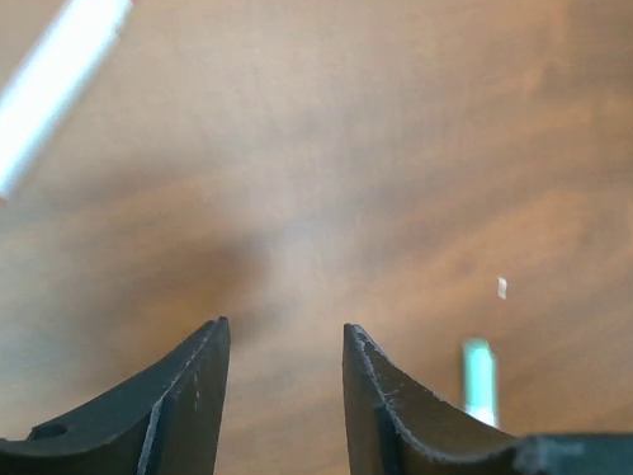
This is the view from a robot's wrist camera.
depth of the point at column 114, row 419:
8 centimetres
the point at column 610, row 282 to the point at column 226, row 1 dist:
23 centimetres
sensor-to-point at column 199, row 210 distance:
18 centimetres
